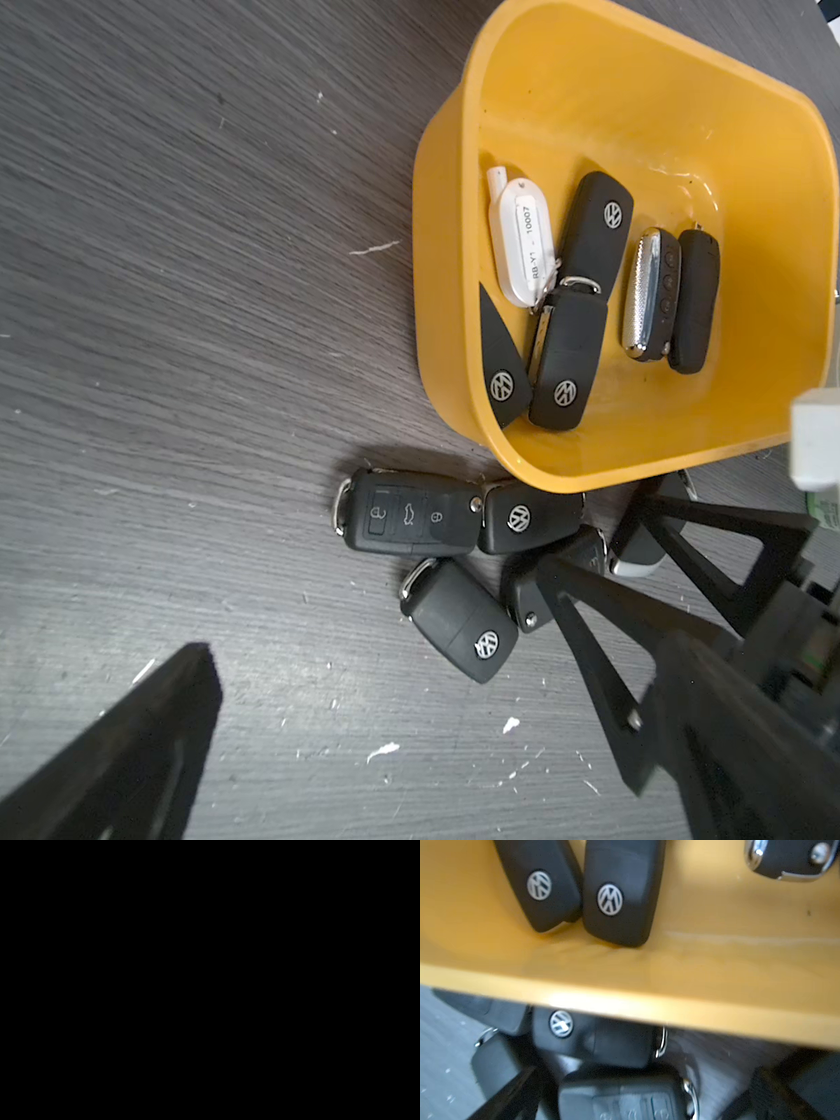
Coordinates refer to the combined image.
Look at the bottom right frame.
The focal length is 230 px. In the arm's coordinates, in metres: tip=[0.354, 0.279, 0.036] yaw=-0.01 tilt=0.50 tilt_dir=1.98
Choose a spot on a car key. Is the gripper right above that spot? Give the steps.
Car key: at (628, 1108)
Going straight down, the gripper lands at: (658, 1066)
Gap right in the image ≈ -0.013 m
Gap up in the image ≈ -0.017 m
Image right, in the arm's axes = (cos(yaw), sin(yaw)) = (cos(-0.01), sin(-0.01)) = (1.000, -0.010)
Image up, in the arm's axes = (-sin(yaw), cos(yaw)) = (0.010, 1.000)
Move = gap right × image right + gap up × image up = -0.013 × (1.000, -0.010) + (-0.017) × (0.010, 1.000) = (-0.013, -0.017) m
Target = tip + move = (0.354, 0.279) + (-0.013, -0.017) = (0.341, 0.262) m
Length of the move = √((-0.013)² + (-0.017)²) = 0.021 m
Lined up (within 0.02 m)? 0.021 ≥ 0.02, so no
